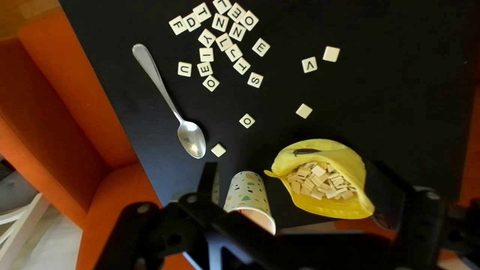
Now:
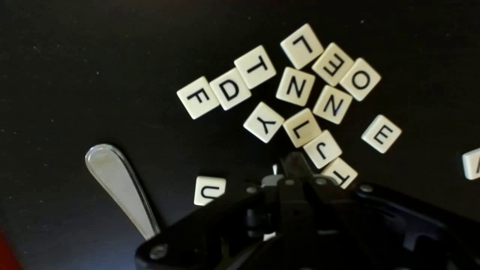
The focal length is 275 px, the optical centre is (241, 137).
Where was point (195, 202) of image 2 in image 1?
[178, 73]
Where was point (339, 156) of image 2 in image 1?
[241, 56]
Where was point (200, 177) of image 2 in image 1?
[180, 62]
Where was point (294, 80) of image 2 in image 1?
[219, 19]
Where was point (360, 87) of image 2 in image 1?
[249, 24]
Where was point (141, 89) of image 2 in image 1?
[154, 20]
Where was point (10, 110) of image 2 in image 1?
[102, 27]
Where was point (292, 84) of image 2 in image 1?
[218, 21]
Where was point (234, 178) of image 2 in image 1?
[195, 63]
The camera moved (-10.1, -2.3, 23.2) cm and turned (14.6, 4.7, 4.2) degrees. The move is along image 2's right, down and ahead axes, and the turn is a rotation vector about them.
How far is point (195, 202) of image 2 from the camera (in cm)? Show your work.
In image 1: (178, 73)
Lens distortion: small
With the camera's turn undone = (178, 73) rotated by (-14.6, -4.7, -4.2) degrees = (154, 149)
Disparity in y = 149 − 202 = -53 px
Pixels from centre = 149 − 137 = 12 px
Depth = (focal length × move down − pixels from centre × move ahead) / disparity = (275 × (-2.3) − 12 × 23.2) / (-53) = (-632.5 − 278.4) / (-53) = -910.9 / (-53) = 17.2 cm
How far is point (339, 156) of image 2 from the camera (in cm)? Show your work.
In image 1: (241, 56)
Lens distortion: small
With the camera's turn undone = (241, 56) rotated by (-14.6, -4.7, -4.2) degrees = (216, 129)
Disparity in x = 216 − 339 = -123 px
Pixels from centre = 216 − 241 = -25 px
Depth = (focal length × move right − pixels from centre × move ahead) / disparity = (275 × (-10.1) − (-25) × 23.2) / (-123) = (-2777.5 − (-580)) / (-123) = -2197.5 / (-123) = 17.9 cm
